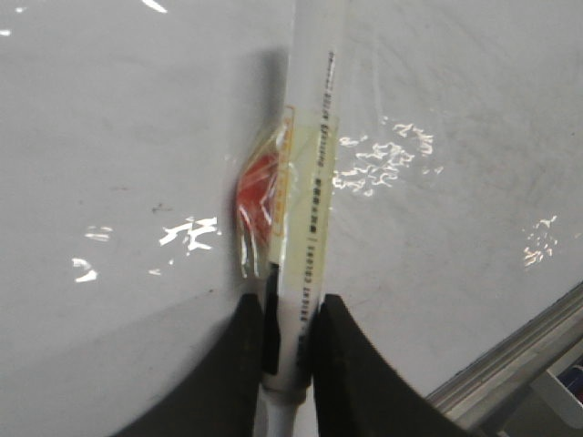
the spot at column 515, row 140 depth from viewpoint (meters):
0.202
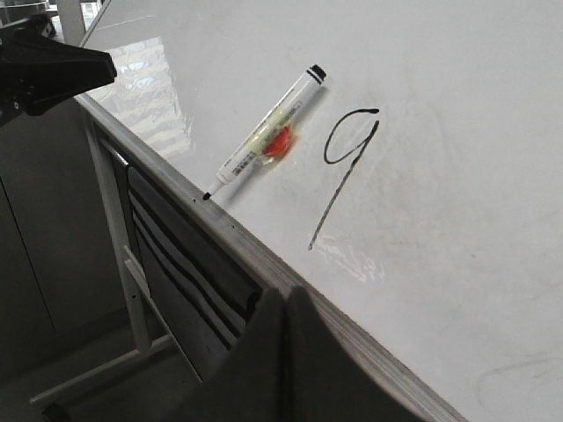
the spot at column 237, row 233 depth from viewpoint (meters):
0.345
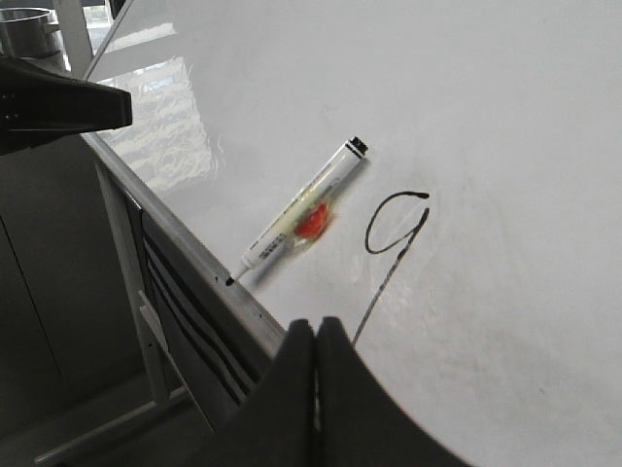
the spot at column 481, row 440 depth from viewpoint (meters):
0.224
